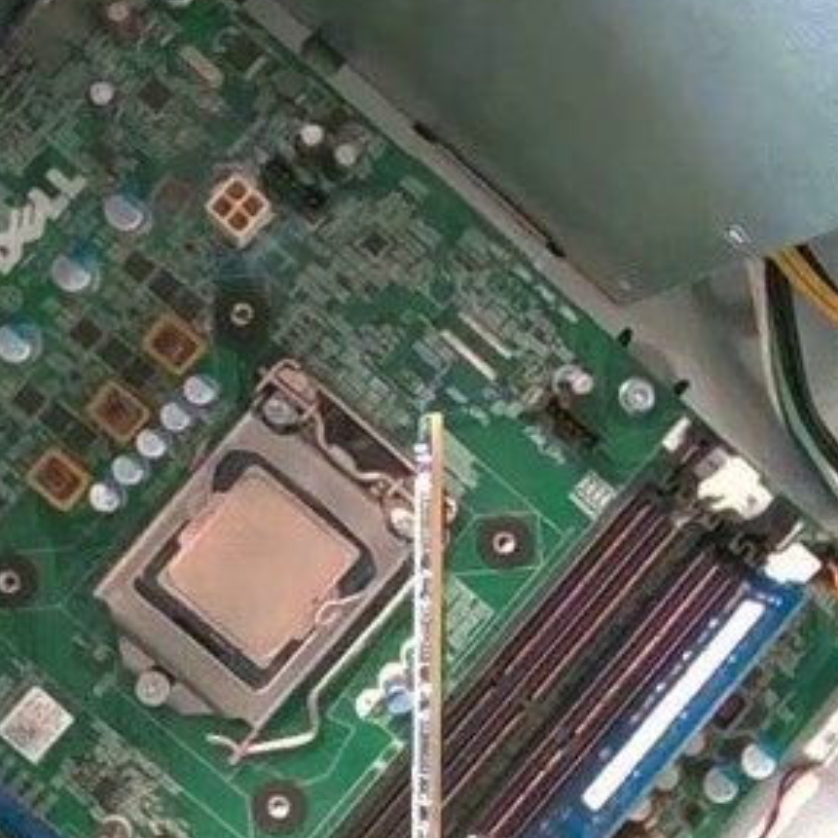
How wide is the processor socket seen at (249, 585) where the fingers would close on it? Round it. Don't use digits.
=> seven centimetres
